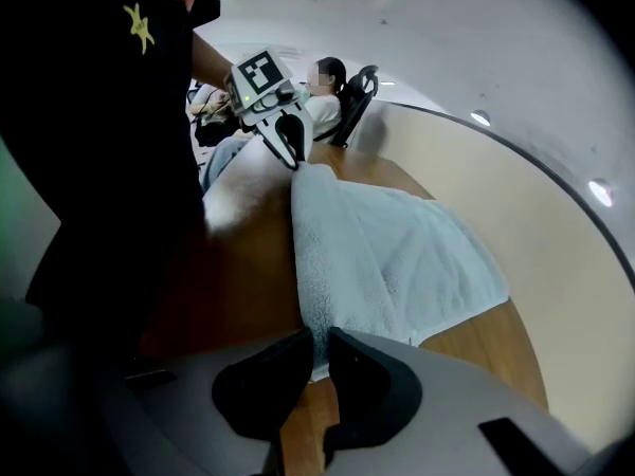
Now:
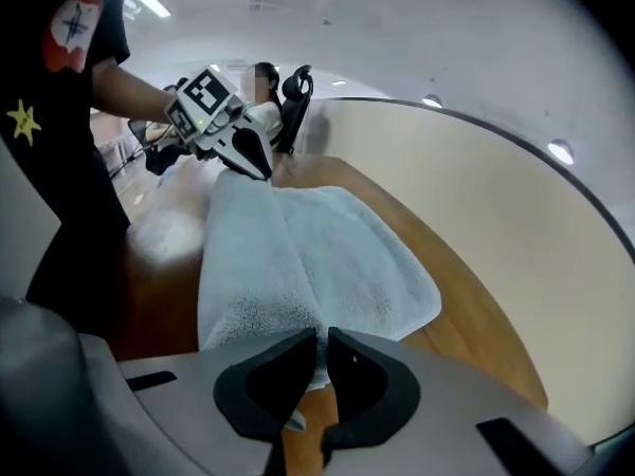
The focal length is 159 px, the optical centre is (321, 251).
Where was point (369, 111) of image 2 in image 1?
[430, 124]
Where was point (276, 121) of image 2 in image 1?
[333, 114]
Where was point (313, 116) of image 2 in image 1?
[369, 116]
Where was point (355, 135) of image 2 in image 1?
[412, 143]
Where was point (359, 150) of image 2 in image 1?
[414, 158]
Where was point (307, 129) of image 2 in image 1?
[361, 127]
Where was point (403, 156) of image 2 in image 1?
[457, 172]
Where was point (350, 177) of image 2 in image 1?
[406, 181]
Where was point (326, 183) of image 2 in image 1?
[388, 183]
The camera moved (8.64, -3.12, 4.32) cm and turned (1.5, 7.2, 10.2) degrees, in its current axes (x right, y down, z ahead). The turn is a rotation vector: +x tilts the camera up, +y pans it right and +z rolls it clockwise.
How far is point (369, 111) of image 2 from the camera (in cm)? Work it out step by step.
Match in image 1: (430, 124)
Lens distortion: too large to triangulate
Estimated depth: about 43.1 cm
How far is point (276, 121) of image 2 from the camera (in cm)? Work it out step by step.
Match in image 1: (333, 114)
Lens distortion: too large to triangulate
Estimated depth: about 67.0 cm
